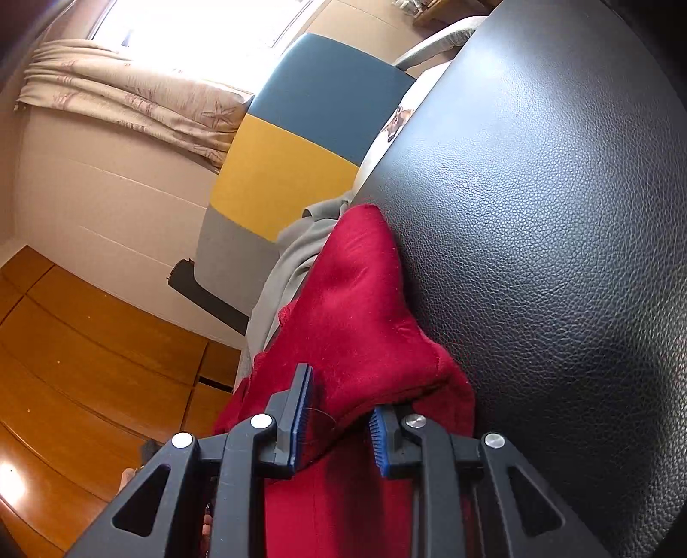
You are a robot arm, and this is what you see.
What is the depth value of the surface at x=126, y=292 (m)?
approximately 1.296 metres
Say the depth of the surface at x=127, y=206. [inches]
approximately 39.5 inches
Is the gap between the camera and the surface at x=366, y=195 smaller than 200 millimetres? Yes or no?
no
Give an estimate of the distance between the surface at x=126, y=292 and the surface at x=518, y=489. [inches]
approximately 73.8 inches
